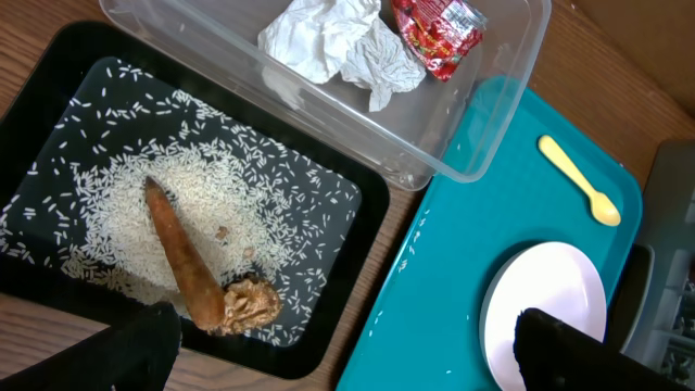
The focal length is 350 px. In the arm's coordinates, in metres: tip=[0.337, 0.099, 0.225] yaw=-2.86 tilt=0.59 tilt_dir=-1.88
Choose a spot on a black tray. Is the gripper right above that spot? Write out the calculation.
Black tray: at (45, 88)
Going straight down, the gripper lands at: (256, 239)
Offset right in the image ≈ -0.147 m
Offset up in the image ≈ 0.110 m
Image right, in the arm's axes = (cos(yaw), sin(yaw)) = (cos(-2.86), sin(-2.86)) = (-0.961, -0.278)
Image up, in the arm's axes = (-sin(yaw), cos(yaw)) = (0.278, -0.961)
Move = offset right × image right + offset up × image up = -0.147 × (-0.961, -0.278) + 0.110 × (0.278, -0.961) = (0.172, -0.065) m
Target = tip + move = (0.337, 0.099) + (0.172, -0.065) = (0.509, 0.034) m
Length of the move = √(0.172² + (-0.065)²) = 0.184 m
Lined up (within 0.02 m)? 0.184 ≥ 0.02, so no
